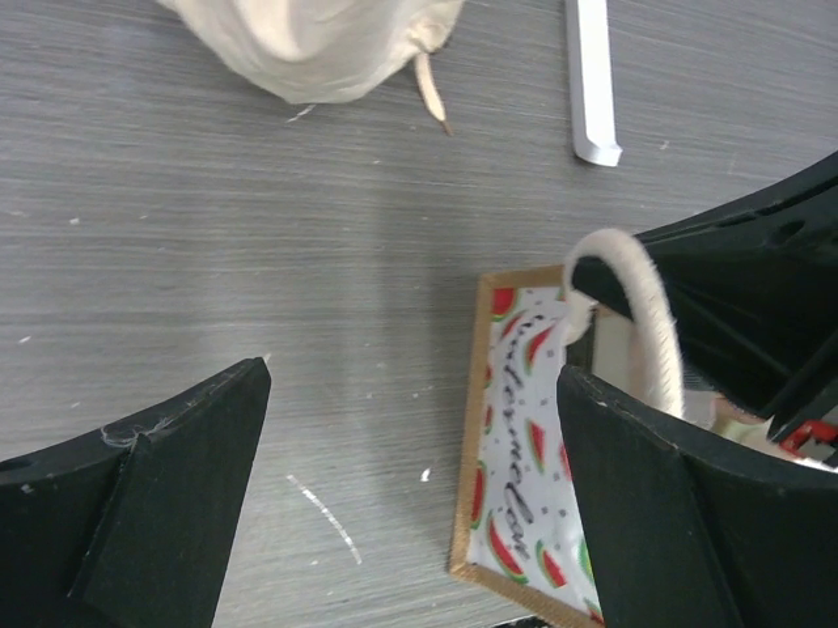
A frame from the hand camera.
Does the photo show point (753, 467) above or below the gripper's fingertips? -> Point (753, 467) appears below the gripper's fingertips in the photo.
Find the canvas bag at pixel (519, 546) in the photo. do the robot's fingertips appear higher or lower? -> The robot's fingertips are higher in the photo.
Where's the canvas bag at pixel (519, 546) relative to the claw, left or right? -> For the canvas bag at pixel (519, 546), it's right.
